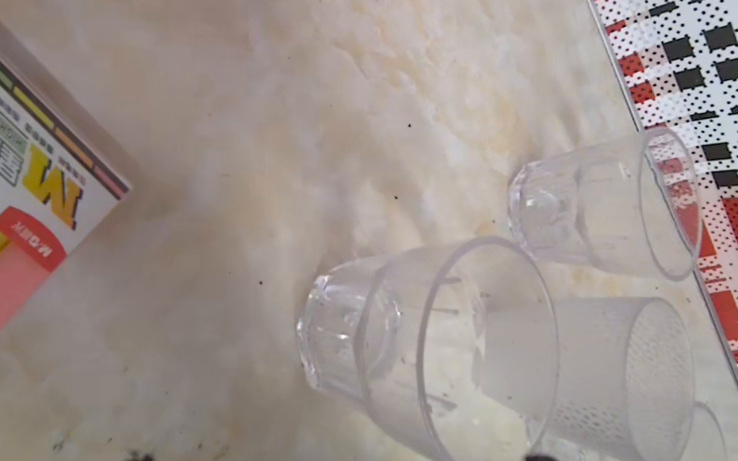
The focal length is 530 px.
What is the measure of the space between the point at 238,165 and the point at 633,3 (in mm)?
433

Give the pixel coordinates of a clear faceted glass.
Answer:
(431,357)

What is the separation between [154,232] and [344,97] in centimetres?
12.2

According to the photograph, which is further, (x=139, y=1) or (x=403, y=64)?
(x=403, y=64)

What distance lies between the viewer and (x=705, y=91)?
1.688 ft

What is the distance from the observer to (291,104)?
260 millimetres

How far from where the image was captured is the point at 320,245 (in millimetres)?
269

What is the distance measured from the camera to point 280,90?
0.840 ft

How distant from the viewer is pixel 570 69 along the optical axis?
0.433 metres

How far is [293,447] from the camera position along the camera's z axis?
0.255 meters

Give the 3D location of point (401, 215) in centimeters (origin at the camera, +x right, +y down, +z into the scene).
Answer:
(1.8, -0.9, 30.6)

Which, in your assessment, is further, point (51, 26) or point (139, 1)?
point (139, 1)

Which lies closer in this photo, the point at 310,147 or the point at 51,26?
the point at 51,26

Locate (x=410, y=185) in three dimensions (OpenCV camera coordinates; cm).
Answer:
(2.3, -2.5, 31.2)

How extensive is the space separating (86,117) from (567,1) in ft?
1.260

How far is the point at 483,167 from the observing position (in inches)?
14.07

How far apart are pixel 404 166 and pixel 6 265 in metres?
0.204

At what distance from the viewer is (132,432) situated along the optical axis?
208 millimetres
